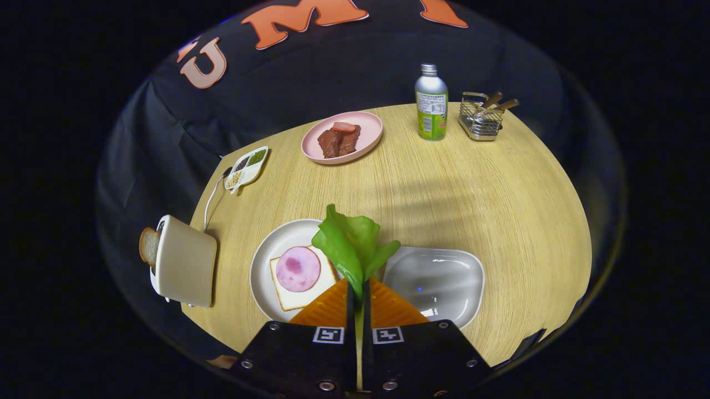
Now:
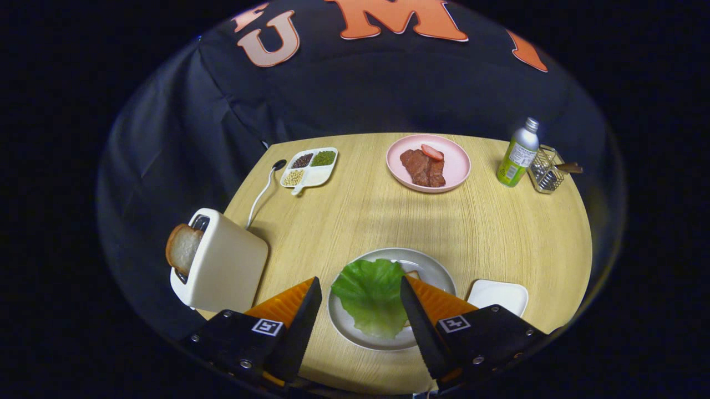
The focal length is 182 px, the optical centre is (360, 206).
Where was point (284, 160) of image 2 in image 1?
[231, 167]
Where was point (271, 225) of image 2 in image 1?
[220, 224]
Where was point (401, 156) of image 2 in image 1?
[319, 137]
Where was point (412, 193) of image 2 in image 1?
[326, 167]
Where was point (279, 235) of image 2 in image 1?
[225, 230]
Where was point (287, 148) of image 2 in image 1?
[234, 156]
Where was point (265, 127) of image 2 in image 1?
[219, 142]
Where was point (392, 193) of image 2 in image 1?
[308, 172]
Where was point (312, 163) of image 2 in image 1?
[248, 163]
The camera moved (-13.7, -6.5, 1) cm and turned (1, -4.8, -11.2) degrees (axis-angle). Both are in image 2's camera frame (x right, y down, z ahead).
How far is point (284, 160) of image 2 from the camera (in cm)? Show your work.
In image 1: (231, 167)
Lens distortion: too large to triangulate
Depth ≈ 58.5 cm
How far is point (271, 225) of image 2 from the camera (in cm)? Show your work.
In image 1: (220, 224)
Lens distortion: too large to triangulate
Depth ≈ 42.1 cm
